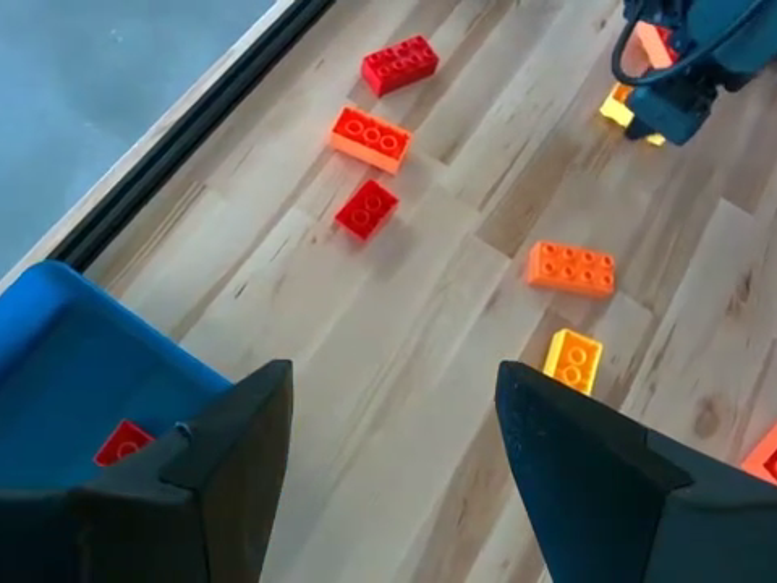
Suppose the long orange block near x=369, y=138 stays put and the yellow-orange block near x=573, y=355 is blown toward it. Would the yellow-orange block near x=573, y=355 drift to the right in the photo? no
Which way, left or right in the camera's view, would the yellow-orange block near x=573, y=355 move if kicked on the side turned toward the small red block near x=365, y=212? right
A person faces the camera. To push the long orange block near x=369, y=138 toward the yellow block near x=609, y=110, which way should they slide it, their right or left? left
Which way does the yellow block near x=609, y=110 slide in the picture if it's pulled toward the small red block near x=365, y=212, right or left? left
